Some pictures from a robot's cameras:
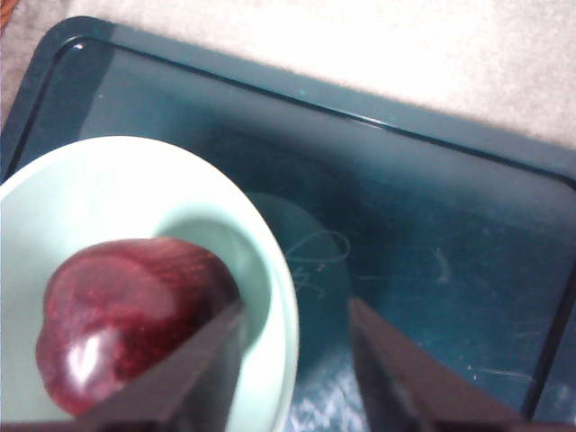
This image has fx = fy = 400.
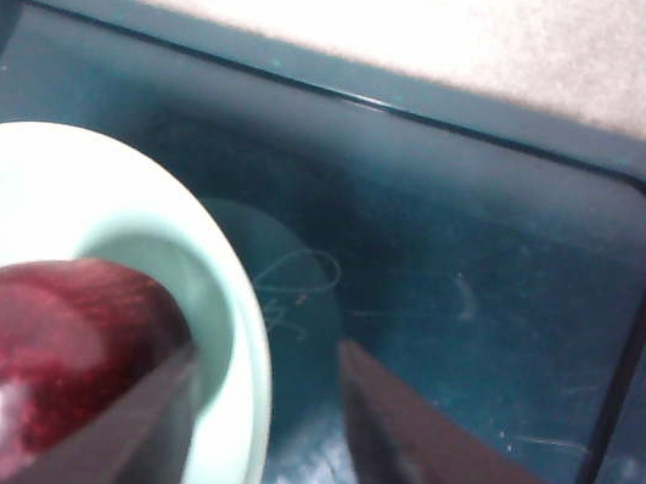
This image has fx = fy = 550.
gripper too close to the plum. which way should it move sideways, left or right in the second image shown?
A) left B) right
B) right
